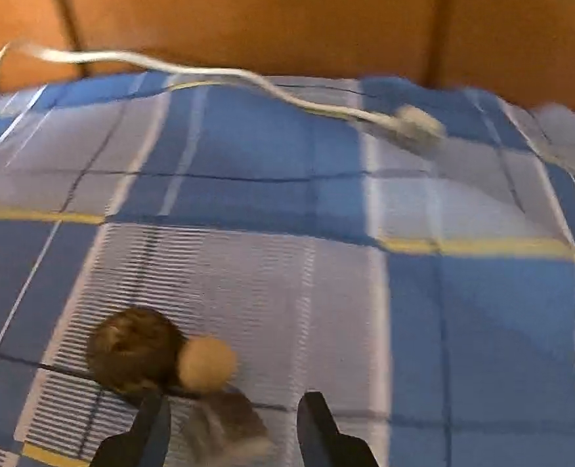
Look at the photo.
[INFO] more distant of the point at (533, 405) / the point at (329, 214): The point at (329, 214)
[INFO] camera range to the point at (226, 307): 8.3 inches
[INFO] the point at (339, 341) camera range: 7.8 inches
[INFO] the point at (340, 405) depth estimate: 6.8 inches
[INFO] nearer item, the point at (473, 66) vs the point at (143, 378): The point at (143, 378)
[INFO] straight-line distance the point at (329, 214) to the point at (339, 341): 3.5 inches
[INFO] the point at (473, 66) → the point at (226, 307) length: 14.4 inches
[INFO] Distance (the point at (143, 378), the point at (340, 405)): 3.6 inches
